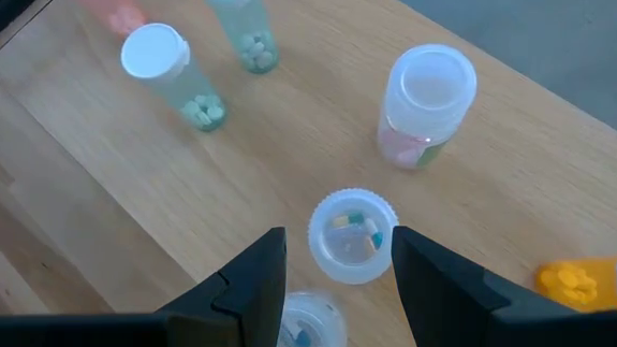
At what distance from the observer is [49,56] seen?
22.6 centimetres

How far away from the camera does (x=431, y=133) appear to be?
13.2 cm

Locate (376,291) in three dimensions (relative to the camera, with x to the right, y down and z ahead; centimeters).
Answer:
(3.2, 5.7, 16.5)

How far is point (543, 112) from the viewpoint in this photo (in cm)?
17.8

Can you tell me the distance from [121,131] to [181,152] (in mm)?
41

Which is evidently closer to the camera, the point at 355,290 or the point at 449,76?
the point at 449,76

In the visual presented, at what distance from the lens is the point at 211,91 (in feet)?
0.61

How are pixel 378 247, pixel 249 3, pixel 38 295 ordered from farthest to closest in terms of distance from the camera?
pixel 38 295 → pixel 249 3 → pixel 378 247

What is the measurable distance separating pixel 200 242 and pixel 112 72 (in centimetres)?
12.3

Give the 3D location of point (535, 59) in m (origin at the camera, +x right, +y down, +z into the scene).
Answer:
(0.805, -0.403, 1.221)

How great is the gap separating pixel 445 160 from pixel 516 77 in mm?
61

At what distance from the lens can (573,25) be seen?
123.9 centimetres

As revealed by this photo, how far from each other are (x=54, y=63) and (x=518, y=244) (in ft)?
0.95

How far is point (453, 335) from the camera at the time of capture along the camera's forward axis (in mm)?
69

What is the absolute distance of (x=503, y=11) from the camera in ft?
4.21

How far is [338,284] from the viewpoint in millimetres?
168

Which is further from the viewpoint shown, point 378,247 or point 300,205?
point 300,205

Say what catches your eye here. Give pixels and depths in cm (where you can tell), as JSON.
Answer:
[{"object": "orange bottle", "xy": [583, 283], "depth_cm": 14.5}, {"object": "clear bottle", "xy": [353, 236]}]
